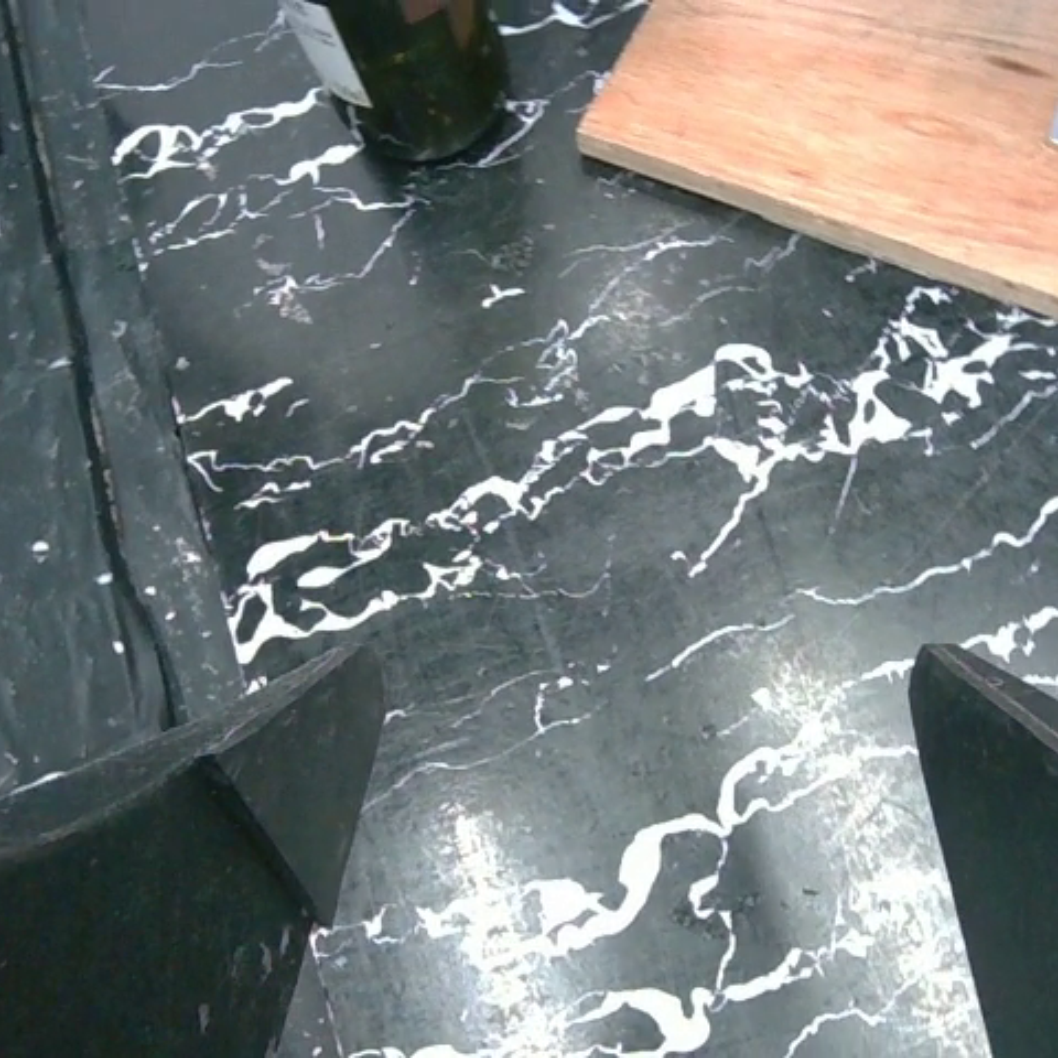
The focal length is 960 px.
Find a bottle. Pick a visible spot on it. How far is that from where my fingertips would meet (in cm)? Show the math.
Where the fingertips would meet: pixel (646, 661), depth ≈ 14.9 cm
Bottle: pixel (406, 56), depth ≈ 34.4 cm
Forward = object depth - fingertip depth = 34.4 - 14.9 = 19.5 cm
Right of the fingertips ≈ -8.9 cm
Down from the fingertips ≈ -19.4 cm
Distance = √(forward² + right² + down²) = √(19.5² + (-8.9)² + (-19.4)²) = 28.9 cm
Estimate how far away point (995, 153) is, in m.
0.362
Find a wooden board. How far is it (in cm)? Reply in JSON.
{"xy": [847, 115], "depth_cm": 37.2}
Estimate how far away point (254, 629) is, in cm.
33.5
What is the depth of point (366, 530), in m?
0.344
